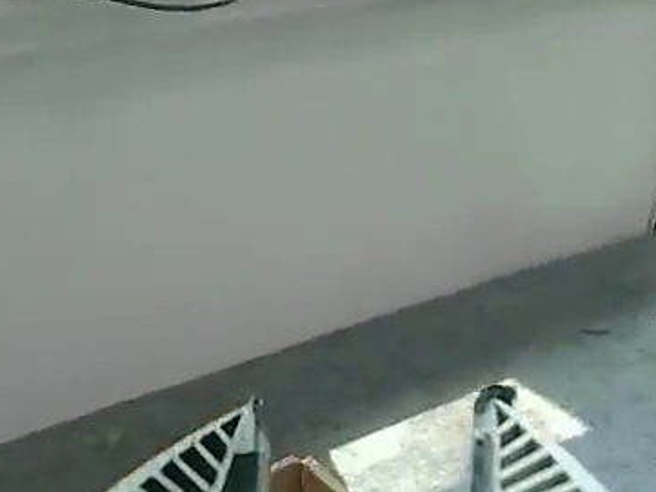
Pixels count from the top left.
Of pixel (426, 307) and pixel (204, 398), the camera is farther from pixel (426, 307).
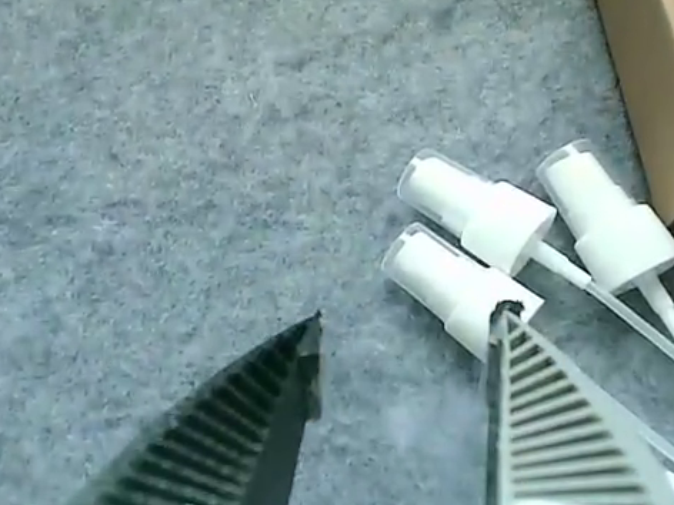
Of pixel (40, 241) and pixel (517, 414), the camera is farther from pixel (40, 241).
